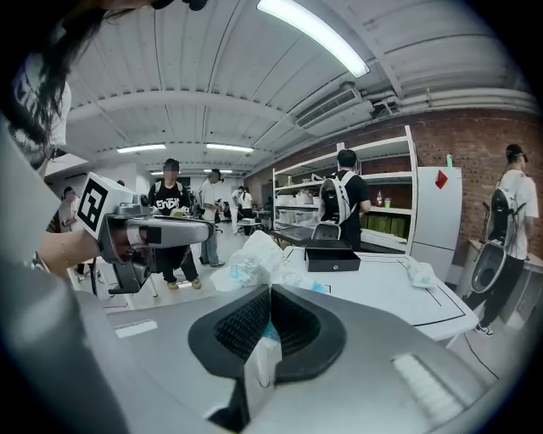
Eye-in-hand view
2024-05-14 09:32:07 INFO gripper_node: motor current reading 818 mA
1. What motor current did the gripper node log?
818 mA
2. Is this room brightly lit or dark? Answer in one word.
Bright
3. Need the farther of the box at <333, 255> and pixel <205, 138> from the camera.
pixel <205, 138>
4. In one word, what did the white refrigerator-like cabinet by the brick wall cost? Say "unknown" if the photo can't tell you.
Unknown
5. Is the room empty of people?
No, several people are there.
